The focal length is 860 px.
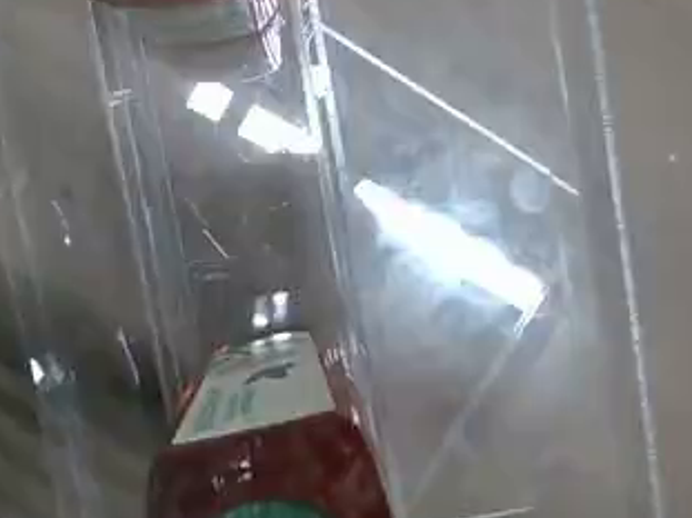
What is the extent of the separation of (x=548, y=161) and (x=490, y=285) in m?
0.065

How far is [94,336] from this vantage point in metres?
0.406

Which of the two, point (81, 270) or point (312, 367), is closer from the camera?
point (312, 367)

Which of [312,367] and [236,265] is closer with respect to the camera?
[312,367]

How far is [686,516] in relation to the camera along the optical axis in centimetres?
43.1

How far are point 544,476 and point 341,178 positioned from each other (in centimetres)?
17.7

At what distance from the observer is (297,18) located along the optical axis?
1.303ft

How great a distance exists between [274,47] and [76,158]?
0.106 meters

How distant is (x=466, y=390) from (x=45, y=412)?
204 mm

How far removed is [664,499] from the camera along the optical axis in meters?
0.430

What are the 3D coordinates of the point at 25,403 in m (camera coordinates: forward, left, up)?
(0.408, 0.155, -0.070)

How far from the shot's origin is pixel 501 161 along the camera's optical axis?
0.410 meters

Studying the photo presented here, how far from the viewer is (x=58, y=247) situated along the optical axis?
40.2 cm

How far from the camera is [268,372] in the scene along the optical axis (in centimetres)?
27.0

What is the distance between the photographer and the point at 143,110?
0.397m

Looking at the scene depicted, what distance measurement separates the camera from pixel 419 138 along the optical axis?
40.6 cm

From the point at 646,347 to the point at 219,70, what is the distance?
0.243m

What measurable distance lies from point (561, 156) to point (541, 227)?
0.035 m

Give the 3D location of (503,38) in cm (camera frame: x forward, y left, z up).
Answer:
(40.5, -7.3, 10.2)

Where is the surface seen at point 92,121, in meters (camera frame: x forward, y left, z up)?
(0.397, 0.118, 0.064)
